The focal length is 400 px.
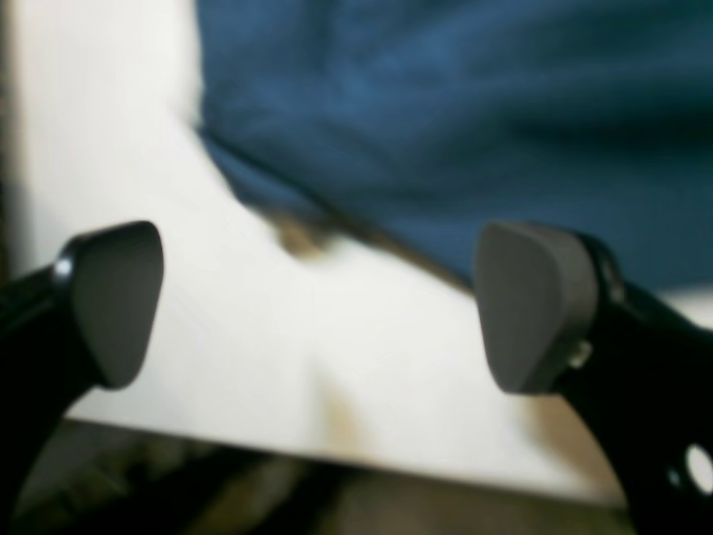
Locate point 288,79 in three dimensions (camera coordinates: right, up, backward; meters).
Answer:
(-0.037, 0.102, -0.219)

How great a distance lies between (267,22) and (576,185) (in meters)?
0.180

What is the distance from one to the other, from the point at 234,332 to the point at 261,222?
0.068 meters

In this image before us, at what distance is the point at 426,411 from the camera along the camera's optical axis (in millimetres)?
194

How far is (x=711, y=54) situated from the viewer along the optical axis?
0.148 metres

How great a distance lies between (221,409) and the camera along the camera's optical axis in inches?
9.64

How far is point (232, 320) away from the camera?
238 millimetres

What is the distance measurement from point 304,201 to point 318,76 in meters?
0.066

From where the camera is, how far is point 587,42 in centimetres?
16.4

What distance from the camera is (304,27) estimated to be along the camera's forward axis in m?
0.213

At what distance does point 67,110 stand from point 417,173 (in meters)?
0.285

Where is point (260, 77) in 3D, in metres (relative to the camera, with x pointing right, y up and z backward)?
(-0.054, 0.107, -0.225)

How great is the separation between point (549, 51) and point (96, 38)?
0.990ft

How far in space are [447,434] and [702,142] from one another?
0.496 ft

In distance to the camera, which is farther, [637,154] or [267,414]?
[267,414]

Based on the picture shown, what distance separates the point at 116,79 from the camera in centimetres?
27.3

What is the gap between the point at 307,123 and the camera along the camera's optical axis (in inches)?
8.43

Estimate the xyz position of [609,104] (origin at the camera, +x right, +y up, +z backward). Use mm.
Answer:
(95, 62, -160)

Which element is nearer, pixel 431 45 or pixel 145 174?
pixel 431 45

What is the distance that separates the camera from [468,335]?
0.607 ft
